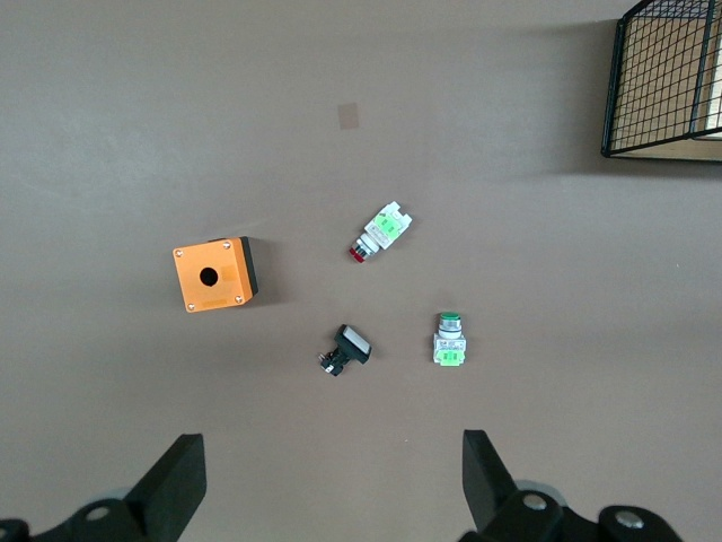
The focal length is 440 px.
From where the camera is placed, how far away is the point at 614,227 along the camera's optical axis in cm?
54.7

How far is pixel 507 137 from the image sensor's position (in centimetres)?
53.1

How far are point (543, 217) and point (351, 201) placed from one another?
0.792 feet

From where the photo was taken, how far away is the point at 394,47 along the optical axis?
51.6 centimetres

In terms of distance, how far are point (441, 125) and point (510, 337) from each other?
284 millimetres

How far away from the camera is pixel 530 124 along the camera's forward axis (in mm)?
528

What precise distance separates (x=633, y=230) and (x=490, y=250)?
0.18 meters

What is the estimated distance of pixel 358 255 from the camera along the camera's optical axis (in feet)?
1.75

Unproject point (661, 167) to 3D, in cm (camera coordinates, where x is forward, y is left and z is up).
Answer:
(53.3, -36.6, 13.3)

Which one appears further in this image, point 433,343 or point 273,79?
point 433,343

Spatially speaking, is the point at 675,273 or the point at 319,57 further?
the point at 675,273

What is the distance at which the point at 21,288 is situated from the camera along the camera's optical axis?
577 mm

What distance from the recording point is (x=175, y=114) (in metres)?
0.54

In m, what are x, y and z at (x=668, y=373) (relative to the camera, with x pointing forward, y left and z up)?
(0.578, -0.406, -0.130)

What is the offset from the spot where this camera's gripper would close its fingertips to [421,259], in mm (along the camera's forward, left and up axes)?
(395, -83, 84)

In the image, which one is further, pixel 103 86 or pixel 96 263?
pixel 96 263

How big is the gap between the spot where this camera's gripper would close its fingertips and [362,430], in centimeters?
46.4

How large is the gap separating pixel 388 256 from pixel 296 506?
1.262 ft

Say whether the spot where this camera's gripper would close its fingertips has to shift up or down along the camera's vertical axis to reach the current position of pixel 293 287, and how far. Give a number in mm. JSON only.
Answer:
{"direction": "up", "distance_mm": 47}

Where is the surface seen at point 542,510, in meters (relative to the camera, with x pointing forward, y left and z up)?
(0.100, -0.041, -0.054)

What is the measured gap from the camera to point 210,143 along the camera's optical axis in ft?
1.77

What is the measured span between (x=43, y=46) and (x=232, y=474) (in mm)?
602

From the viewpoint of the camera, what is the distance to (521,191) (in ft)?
1.78

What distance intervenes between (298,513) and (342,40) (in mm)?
636

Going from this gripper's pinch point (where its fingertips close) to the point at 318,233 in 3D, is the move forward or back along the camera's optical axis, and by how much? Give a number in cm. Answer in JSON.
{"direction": "forward", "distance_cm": 39.2}
